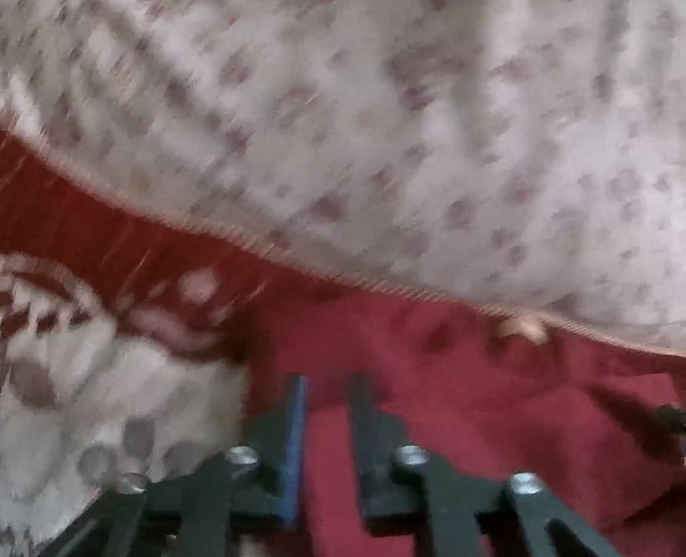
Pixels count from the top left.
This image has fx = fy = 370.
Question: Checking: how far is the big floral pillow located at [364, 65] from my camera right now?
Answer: approx. 27.0 cm

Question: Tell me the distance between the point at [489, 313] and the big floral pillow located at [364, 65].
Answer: approx. 24.6 cm

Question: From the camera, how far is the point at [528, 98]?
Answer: approx. 27.2 cm

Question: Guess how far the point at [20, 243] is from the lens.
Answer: approx. 21.7 cm

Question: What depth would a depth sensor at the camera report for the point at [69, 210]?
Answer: approx. 25.5 cm

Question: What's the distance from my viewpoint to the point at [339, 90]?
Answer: approx. 27.3 cm

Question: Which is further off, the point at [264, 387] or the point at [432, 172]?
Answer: the point at [432, 172]

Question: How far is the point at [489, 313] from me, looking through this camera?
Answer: approx. 32.5 cm

